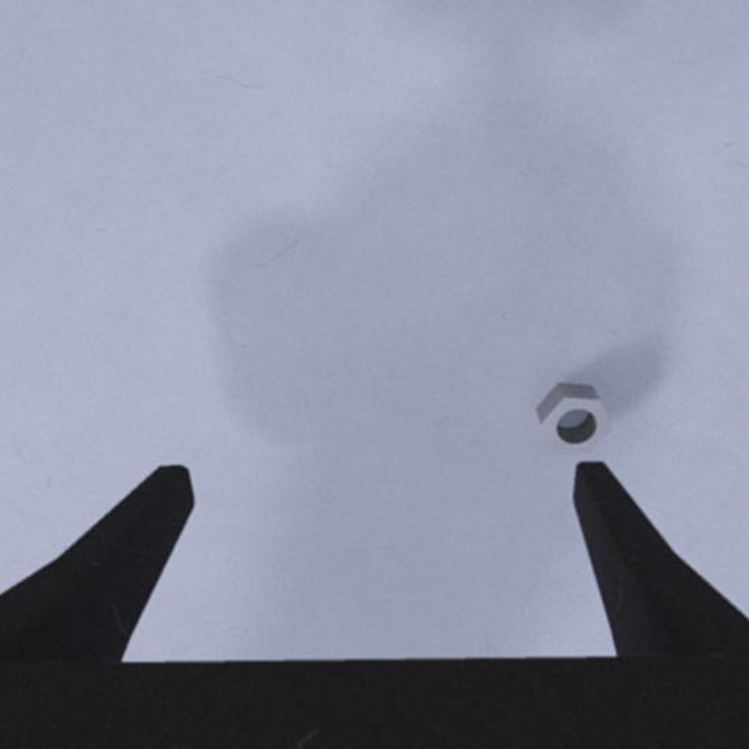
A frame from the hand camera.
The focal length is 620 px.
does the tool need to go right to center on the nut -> yes
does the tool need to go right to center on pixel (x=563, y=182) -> yes
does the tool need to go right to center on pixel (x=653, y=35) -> yes
